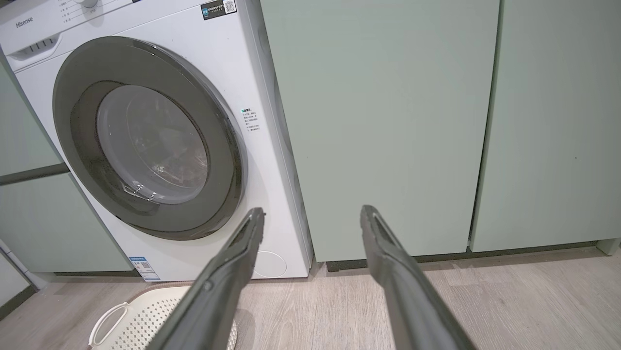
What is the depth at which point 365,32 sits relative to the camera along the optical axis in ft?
1.41

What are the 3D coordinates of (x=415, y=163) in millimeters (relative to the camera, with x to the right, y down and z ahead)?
(232, -23, 532)

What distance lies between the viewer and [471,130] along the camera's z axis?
492 mm

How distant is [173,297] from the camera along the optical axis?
62.4 cm

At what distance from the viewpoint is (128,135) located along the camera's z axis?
0.59 m

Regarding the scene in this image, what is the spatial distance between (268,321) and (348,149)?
1.648 ft

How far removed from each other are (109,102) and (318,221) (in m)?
0.58

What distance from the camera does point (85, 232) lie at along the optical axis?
2.431 ft

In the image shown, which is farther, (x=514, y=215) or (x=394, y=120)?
(x=514, y=215)

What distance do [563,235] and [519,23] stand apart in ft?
1.77

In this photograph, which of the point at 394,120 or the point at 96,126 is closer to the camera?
the point at 394,120

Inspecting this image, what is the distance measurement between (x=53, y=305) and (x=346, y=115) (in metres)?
1.29

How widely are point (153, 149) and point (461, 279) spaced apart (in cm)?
89.9

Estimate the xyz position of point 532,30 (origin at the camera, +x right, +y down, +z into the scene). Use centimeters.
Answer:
(40.1, -26.0, 41.0)

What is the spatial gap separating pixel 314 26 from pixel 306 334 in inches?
26.99

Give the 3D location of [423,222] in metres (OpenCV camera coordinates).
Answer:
(0.284, 0.124, 0.600)

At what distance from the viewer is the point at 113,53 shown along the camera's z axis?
457mm

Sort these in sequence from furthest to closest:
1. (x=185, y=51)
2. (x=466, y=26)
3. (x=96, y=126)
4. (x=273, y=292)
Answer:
(x=273, y=292)
(x=96, y=126)
(x=185, y=51)
(x=466, y=26)

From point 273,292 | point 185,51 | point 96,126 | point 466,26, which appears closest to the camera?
point 466,26

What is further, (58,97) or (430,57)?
(58,97)

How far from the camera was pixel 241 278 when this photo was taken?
0.266ft

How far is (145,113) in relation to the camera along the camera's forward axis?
55.1 centimetres

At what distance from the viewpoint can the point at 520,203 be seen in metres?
0.56
